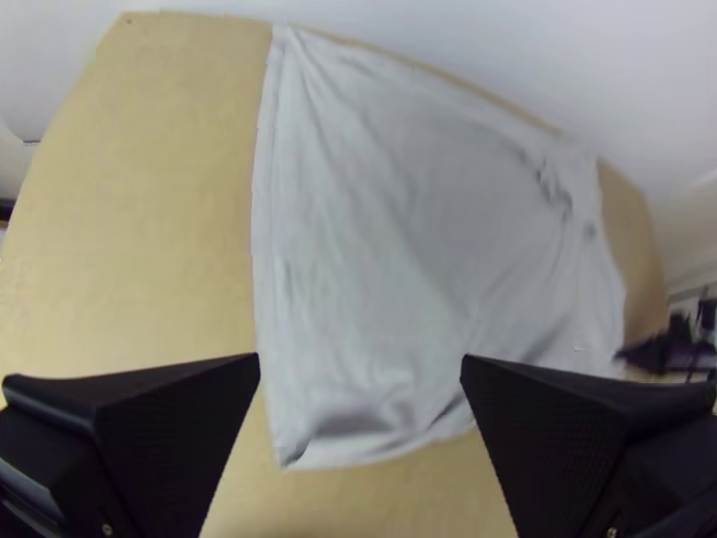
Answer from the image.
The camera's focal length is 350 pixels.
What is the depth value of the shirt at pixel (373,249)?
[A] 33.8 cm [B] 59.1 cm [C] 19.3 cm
A
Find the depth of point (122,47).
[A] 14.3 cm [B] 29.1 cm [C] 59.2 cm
B
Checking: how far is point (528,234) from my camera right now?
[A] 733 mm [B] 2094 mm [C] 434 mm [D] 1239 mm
C
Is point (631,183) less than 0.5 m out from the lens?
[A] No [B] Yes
A
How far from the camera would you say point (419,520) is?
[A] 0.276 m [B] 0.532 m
A
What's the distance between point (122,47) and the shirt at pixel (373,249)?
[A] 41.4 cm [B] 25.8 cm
A
